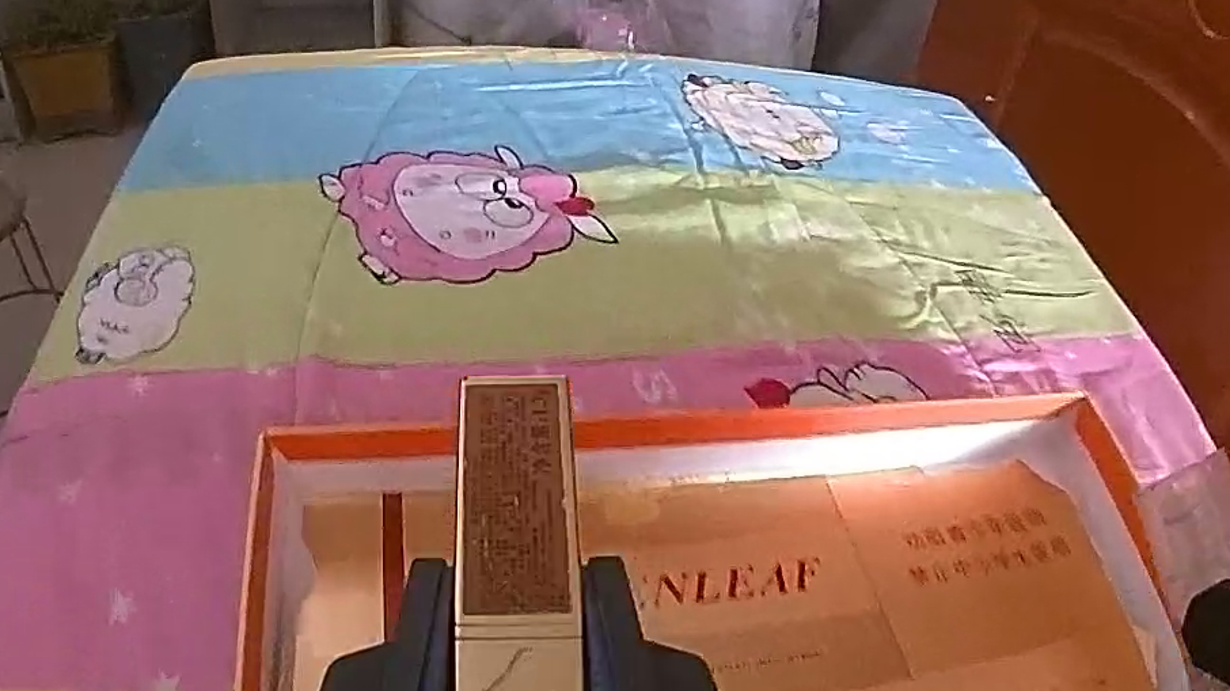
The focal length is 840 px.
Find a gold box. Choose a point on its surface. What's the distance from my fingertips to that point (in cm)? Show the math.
Where the fingertips would meet: pixel (521, 585), depth ≈ 13.1 cm
Gold box: pixel (517, 534), depth ≈ 11.6 cm
Forward = object depth − fingertip depth = 11.6 − 13.1 = -1.5 cm
Right of the fingertips ≈ 0.0 cm
Down from the fingertips ≈ -1.1 cm
Distance = √(forward² + right² + down²) = √((-1.5)² + 0.0² + (-1.1)²) = 1.9 cm
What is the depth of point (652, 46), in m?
1.20
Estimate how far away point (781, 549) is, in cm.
25.5
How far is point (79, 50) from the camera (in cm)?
143.9
